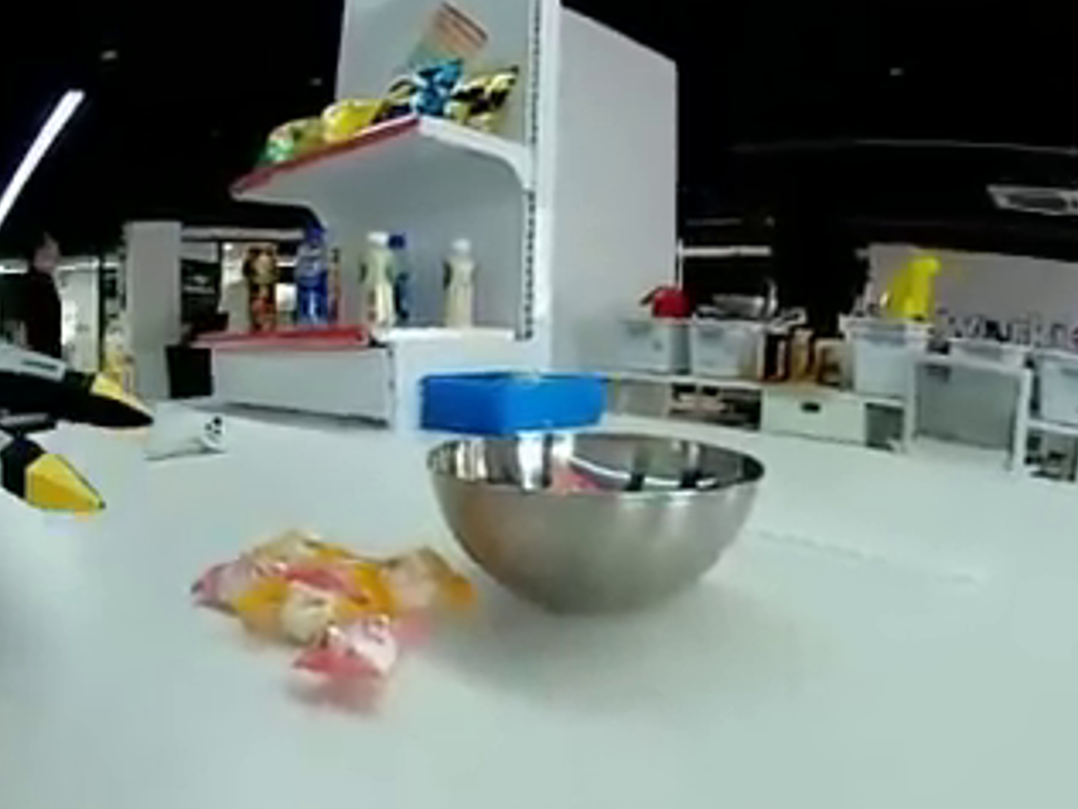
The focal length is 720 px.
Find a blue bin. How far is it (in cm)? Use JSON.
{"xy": [506, 401], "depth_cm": 107.9}
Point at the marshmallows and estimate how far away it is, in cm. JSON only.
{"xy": [325, 605], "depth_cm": 37.2}
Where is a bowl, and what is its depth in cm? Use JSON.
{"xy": [598, 510], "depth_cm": 33.8}
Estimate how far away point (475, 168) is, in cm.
126.7
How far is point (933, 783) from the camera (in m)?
0.246
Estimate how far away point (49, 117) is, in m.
3.429
